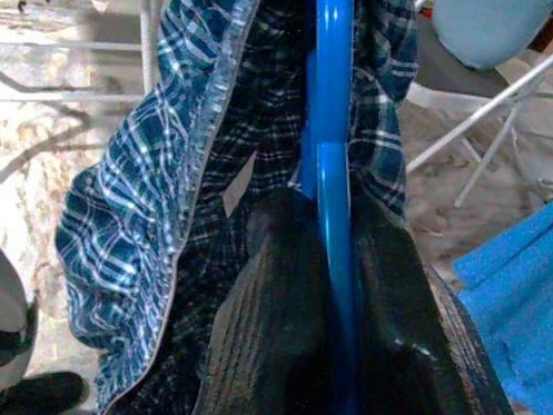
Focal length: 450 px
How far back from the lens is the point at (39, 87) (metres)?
About 1.192m.

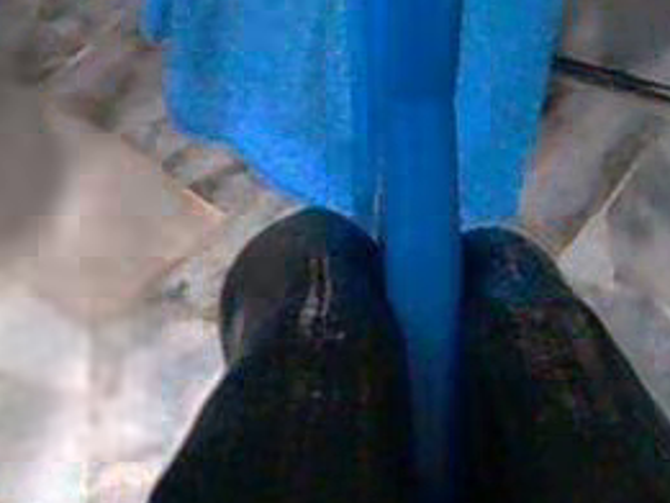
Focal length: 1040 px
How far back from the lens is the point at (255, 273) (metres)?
About 0.085m.

